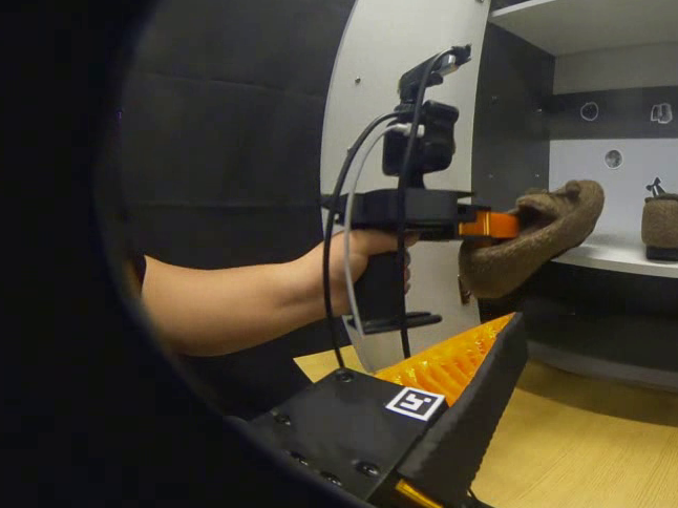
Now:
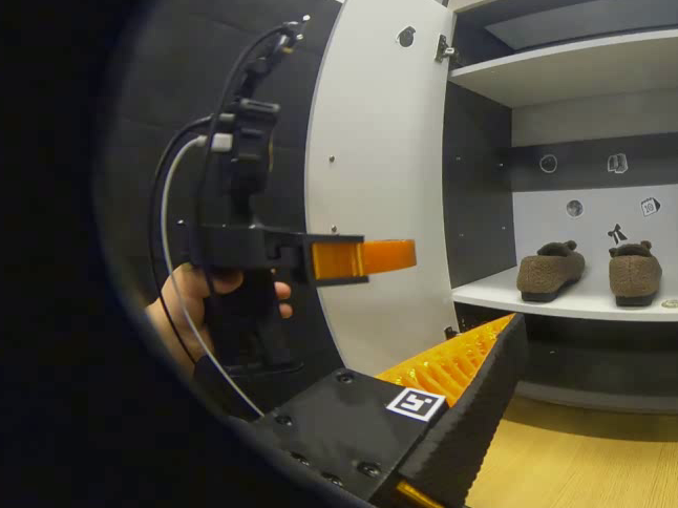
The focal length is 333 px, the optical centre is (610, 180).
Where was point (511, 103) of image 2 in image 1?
[554, 50]
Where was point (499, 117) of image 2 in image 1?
[541, 63]
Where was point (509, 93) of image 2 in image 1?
[552, 39]
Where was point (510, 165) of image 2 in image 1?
[550, 111]
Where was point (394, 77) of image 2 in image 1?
[431, 14]
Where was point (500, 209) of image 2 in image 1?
[535, 156]
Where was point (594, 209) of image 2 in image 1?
[634, 160]
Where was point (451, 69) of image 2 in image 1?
[492, 10]
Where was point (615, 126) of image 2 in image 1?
[661, 76]
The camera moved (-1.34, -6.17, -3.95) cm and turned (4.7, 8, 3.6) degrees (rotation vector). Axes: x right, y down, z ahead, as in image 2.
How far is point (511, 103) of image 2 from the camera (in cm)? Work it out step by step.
Match in image 1: (554, 50)
Lens distortion: too large to triangulate
Depth by eye ≈ 76.0 cm
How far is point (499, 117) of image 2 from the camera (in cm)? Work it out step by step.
Match in image 1: (541, 63)
Lens distortion: too large to triangulate
Depth by eye ≈ 74.2 cm
